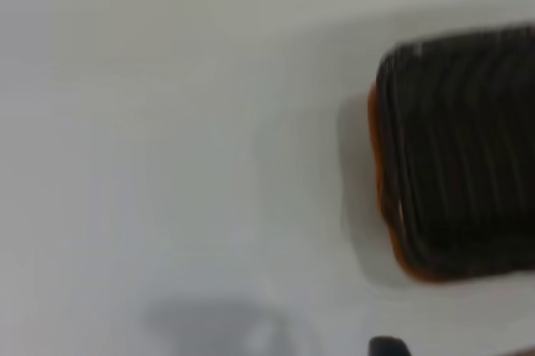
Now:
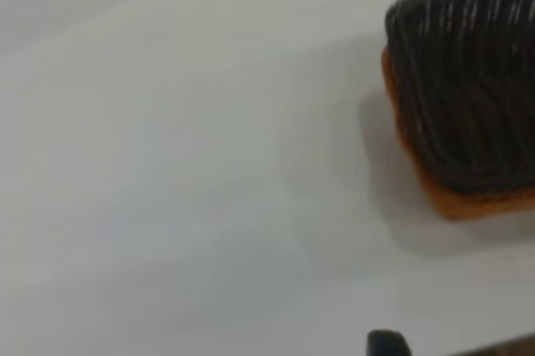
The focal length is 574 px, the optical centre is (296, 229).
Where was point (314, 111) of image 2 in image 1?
[287, 118]
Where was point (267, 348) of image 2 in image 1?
out of view
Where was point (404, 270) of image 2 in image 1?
[365, 303]
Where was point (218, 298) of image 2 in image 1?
[189, 330]
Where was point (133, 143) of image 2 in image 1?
[94, 151]
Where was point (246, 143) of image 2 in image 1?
[215, 155]
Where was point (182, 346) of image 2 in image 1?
out of view
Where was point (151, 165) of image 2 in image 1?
[115, 180]
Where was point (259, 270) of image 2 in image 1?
[229, 302]
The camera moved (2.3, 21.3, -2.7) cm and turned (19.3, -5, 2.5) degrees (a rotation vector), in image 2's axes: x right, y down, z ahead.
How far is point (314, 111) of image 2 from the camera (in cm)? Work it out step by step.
Same point in image 1: (287, 118)
Lens distortion: small
Corrected for the turn = (287, 118) rotated by (-19.3, 5, -2.5) degrees = (337, 313)
Disparity in y = 313 - 111 = 202 px
Pixels from centre = 313 - 229 = 84 px
Depth = (focal length × move down - pixels from centre × move ahead) / disparity = (574 × 21.3 - 84 × (-2.7)) / 202 = (12226.2 - (-226.8)) / 202 = 12453 / 202 = 61.6 cm
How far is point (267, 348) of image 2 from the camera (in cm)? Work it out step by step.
Same point in image 1: out of view, so can't triangulate
Estimated depth ≈ 49.6 cm
